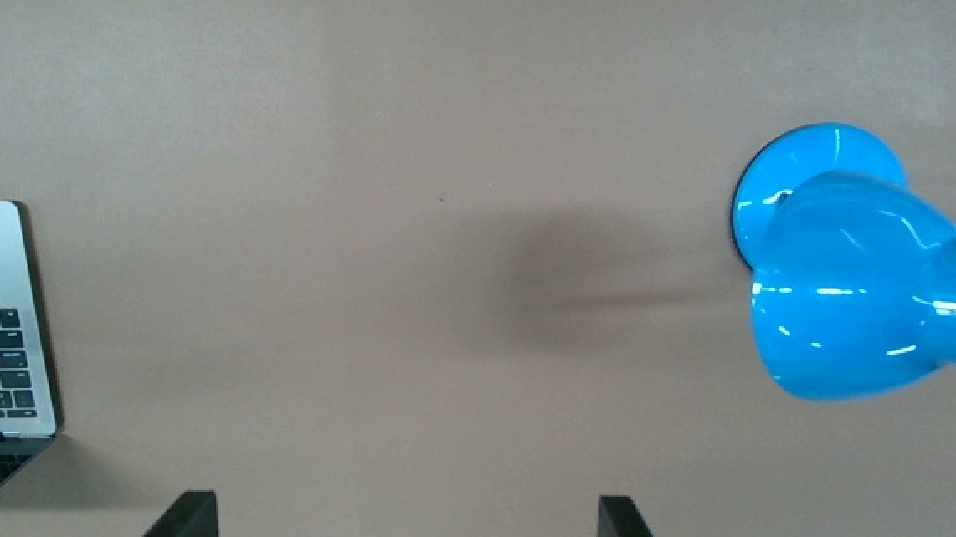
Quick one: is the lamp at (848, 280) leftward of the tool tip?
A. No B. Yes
A

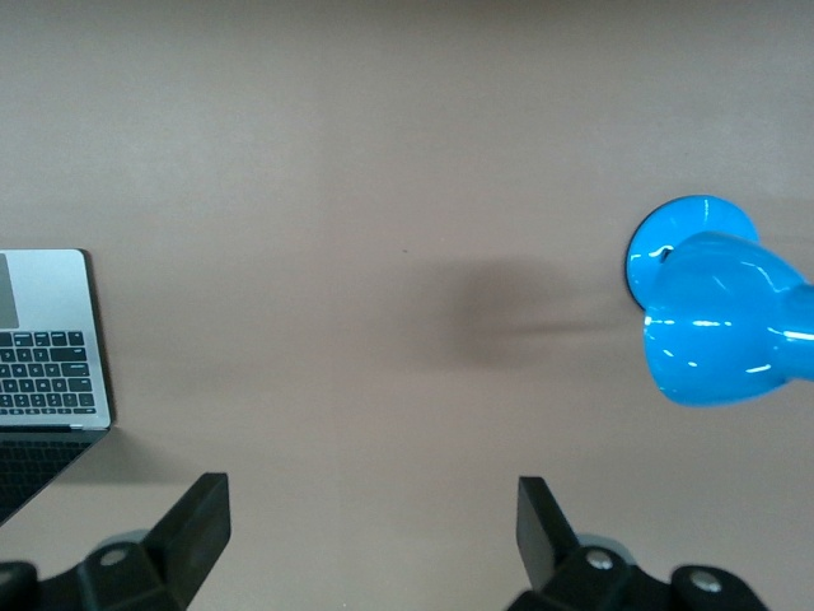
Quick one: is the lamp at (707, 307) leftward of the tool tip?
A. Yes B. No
B

